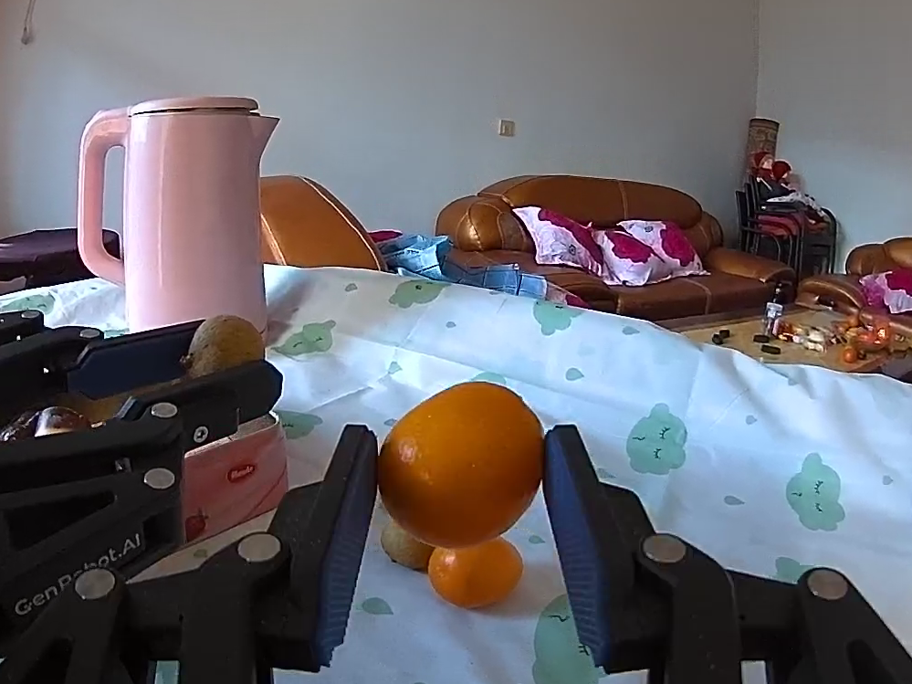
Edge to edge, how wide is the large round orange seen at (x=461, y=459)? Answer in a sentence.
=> Width-wise, the large round orange seen at (x=461, y=459) comes in at 3.8 cm.
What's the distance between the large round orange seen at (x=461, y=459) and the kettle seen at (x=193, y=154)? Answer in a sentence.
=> A straight line from the large round orange seen at (x=461, y=459) to the kettle seen at (x=193, y=154) would be 40.2 cm long.
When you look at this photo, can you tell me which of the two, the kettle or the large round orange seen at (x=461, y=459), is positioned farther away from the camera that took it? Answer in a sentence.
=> Of the kettle and the large round orange seen at (x=461, y=459), the one sitting further away is the kettle.
